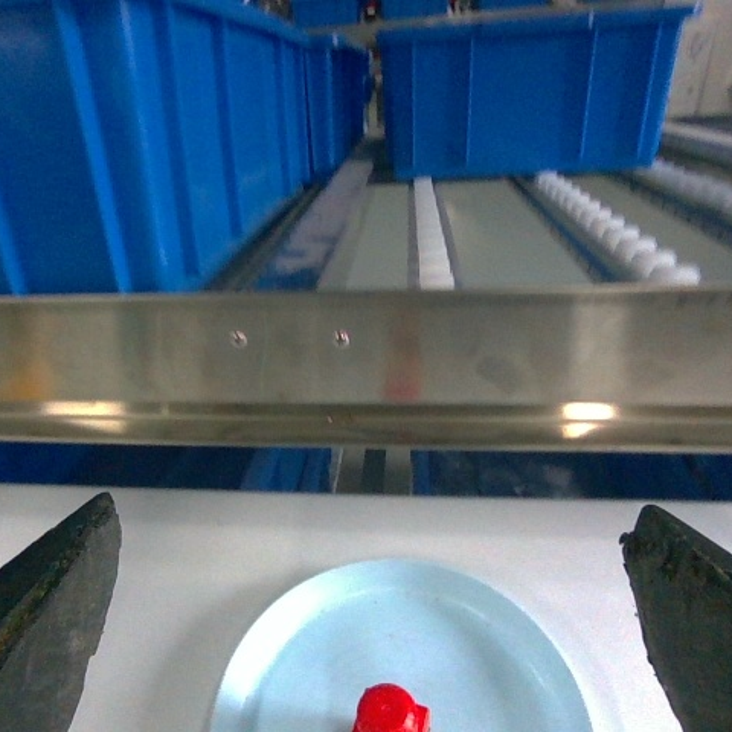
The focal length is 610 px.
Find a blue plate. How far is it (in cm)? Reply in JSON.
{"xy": [430, 626], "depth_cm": 35.3}
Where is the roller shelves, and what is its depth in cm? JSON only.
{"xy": [491, 348], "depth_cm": 33.5}
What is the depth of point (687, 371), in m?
0.328
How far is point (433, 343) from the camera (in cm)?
33.7
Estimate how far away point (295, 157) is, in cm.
66.2
